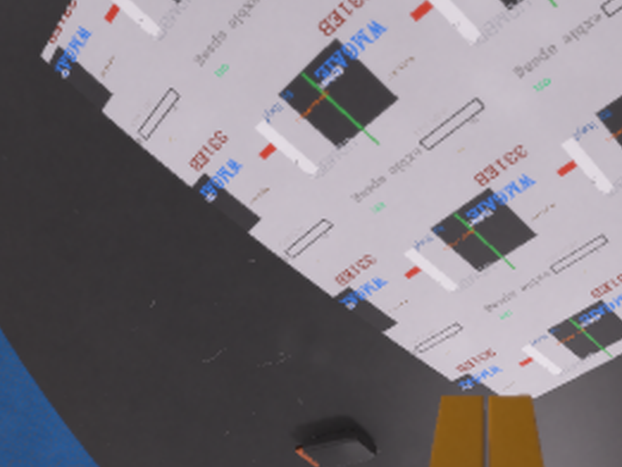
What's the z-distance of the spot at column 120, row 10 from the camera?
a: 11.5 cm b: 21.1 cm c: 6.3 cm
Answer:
b
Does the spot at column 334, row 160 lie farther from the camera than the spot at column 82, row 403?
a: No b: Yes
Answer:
a
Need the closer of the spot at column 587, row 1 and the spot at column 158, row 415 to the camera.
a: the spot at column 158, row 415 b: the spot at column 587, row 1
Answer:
b
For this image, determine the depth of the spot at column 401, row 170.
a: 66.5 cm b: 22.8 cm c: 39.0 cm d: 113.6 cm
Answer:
b
